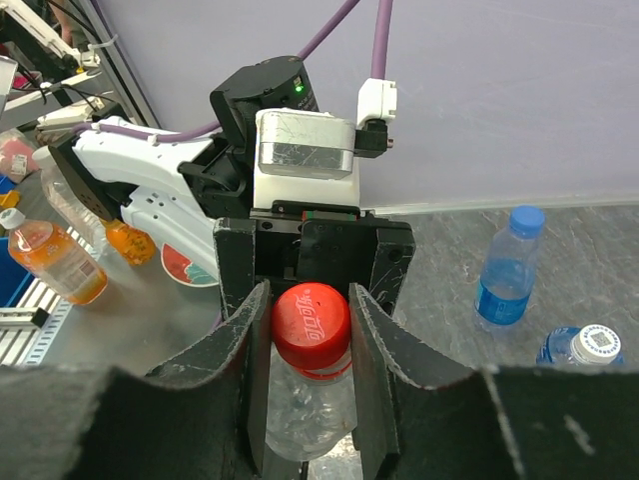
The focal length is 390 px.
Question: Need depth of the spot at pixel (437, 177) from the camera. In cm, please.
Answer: 75.1 centimetres.

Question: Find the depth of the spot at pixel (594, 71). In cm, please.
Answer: 57.2 centimetres.

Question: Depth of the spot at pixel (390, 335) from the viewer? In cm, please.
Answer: 9.6 centimetres.

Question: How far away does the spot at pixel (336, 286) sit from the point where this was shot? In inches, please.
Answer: 9.4 inches.

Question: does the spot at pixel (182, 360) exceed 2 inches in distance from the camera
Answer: Yes.

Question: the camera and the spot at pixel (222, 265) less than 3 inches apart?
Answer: No.

